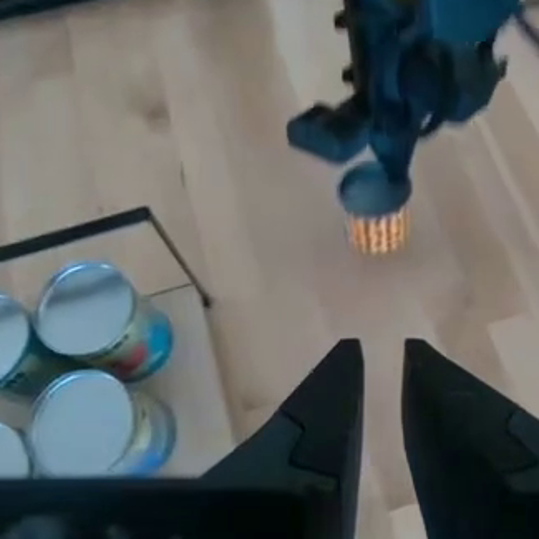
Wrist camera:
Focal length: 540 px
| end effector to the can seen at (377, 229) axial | 375 millimetres. |
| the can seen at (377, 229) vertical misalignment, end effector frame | Down 79 millimetres. |
